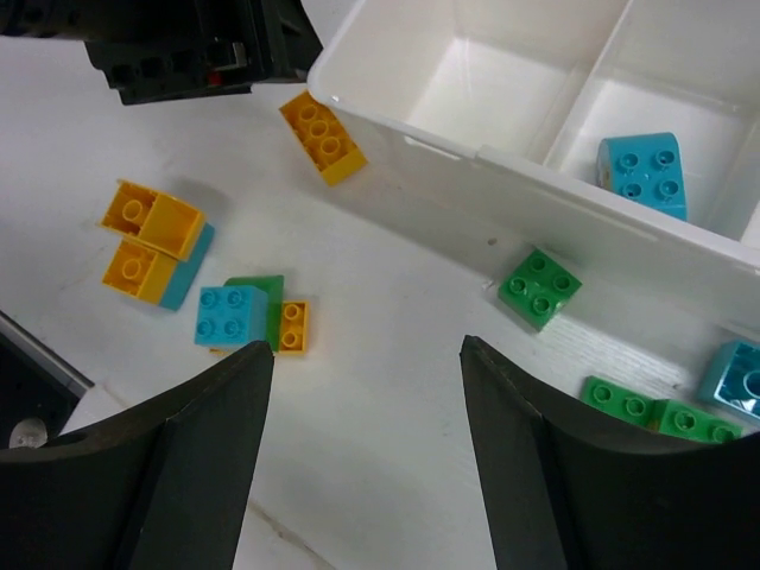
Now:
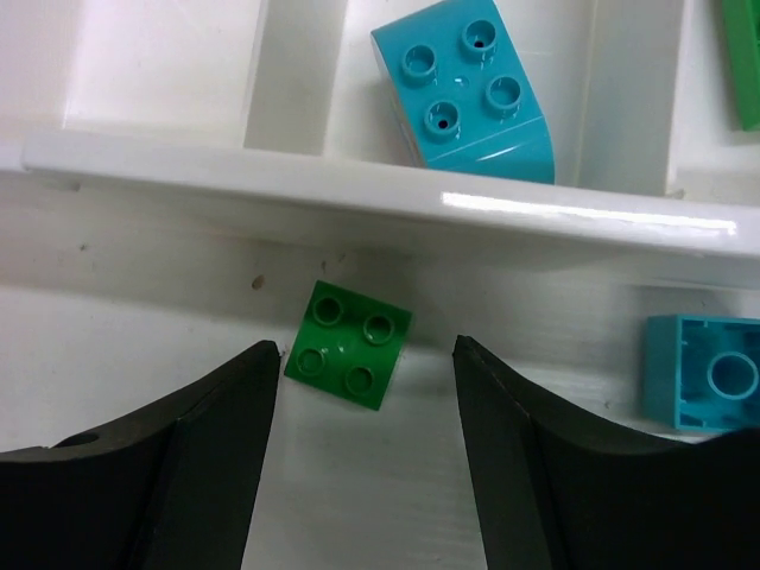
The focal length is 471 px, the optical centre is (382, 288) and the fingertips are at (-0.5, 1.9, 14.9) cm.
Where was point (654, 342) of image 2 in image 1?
[717, 358]
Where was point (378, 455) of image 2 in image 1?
[525, 358]
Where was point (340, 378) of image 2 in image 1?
[531, 299]
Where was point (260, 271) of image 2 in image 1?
[496, 236]
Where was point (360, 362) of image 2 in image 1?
[545, 296]
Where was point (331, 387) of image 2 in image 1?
[524, 303]
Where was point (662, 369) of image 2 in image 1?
[715, 375]
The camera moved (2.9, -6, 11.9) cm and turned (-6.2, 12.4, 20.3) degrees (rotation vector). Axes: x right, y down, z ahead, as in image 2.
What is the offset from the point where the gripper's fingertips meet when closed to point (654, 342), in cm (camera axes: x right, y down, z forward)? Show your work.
Match in image 1: (717, 358)
Lens distortion: small
Without the rotation = (717, 358) rotated by (6.2, -12.4, -20.3) degrees = (579, 212)
Parallax in y = 212 - 342 = -130 px
Pixels from centre = 212 - 288 = -76 px
Depth = (focal length * move down - pixels from centre * move ahead) / parallax = (471 * (-6) - (-76) * 11.9) / (-130) = (-2826 - (-904.4)) / (-130) = -1921.6 / (-130) = 14.8 cm
Right of the camera ≈ 8.7 cm
Down from the camera ≈ 1.7 cm
From the fingertips = (right, down, depth) - fingertips = (8.7, 1.7, 14.8) - (-0.5, 1.9, 14.9) = (9.2, -0.2, -0.1) cm
Between the fingers? no
